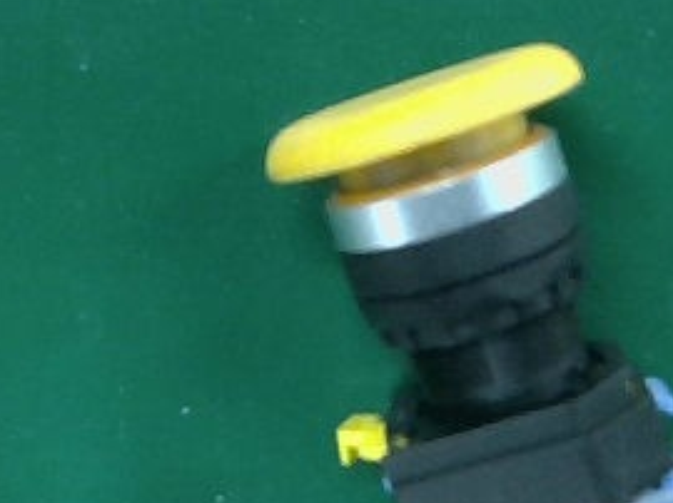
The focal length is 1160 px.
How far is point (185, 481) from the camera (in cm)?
15.8
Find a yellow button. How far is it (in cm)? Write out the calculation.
Position in the image: (469, 95)
Endpoints: (267, 165), (575, 58)
Size in the image = √((575 - 267)² + (165 - 58)²) = 326 px
True size ≈ 4.1 cm
Depth = focal length · true size / size in the image = 1160 · 4.1 / 326 = 14.6 cm
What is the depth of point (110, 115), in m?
0.151
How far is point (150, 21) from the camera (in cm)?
15.0
